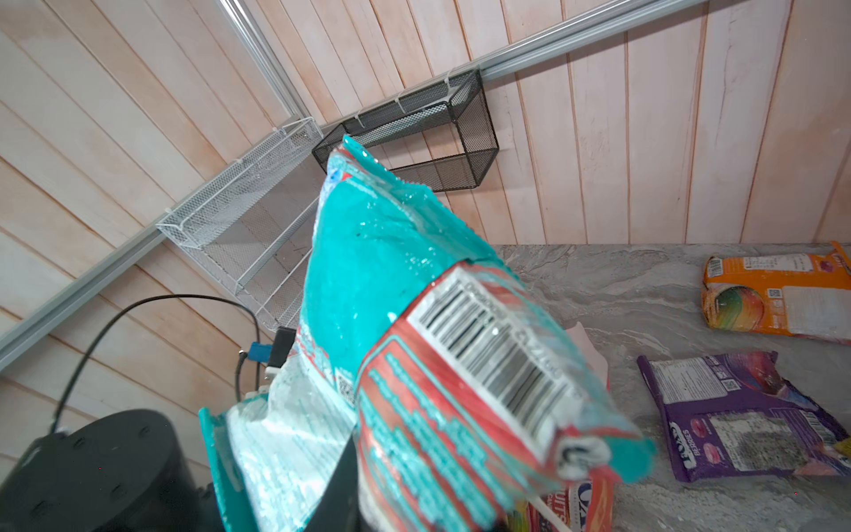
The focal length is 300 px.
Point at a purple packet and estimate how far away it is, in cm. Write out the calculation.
Position in the image: (743, 424)
Edge pixels: (742, 353), (746, 475)
Size in pixels = sqrt((746 - 742)**2 + (475 - 353)**2) = 122 px
Real size ~ 13.1 cm
Distance = focal length * real size / size in pixels = 300 * 13.1 / 122 = 32.2 cm
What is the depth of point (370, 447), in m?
0.065
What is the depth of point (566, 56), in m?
0.434
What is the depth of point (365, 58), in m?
0.585
